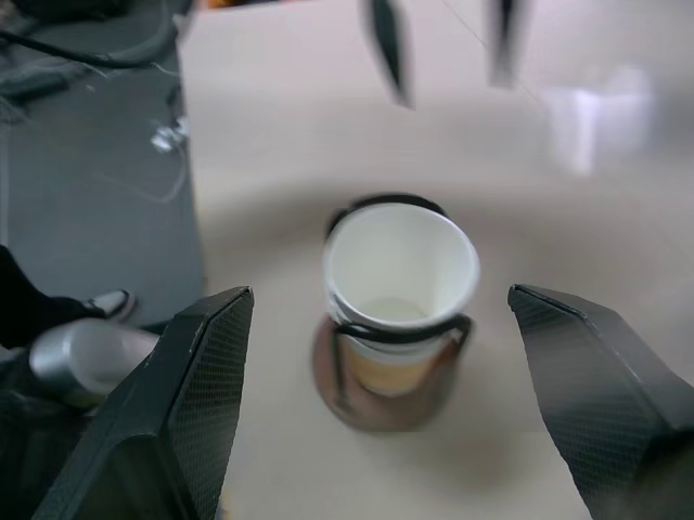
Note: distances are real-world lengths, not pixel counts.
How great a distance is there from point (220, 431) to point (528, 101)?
0.505 metres

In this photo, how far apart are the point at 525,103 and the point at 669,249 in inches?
8.47

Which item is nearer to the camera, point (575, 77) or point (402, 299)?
point (402, 299)

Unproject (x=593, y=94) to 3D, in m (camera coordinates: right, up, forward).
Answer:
(0.283, 0.190, 0.483)

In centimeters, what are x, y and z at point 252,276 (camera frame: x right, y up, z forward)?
(-7.5, -1.2, 35.9)

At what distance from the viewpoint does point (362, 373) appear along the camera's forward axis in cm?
26.1

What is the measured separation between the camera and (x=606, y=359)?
0.221ft

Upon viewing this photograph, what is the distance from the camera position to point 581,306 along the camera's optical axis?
80mm

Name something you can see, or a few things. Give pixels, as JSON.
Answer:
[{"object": "holder", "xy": [385, 378]}, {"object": "cups", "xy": [398, 288]}]

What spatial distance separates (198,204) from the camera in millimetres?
412

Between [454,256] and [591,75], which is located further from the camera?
[591,75]

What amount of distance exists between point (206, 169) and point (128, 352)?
194 mm

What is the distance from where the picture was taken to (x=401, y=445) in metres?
0.278

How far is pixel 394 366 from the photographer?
234 millimetres

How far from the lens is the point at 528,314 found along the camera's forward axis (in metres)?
0.094

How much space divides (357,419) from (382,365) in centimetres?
7.4

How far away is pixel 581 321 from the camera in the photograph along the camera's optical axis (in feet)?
0.244

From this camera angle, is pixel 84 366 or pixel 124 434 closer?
pixel 124 434
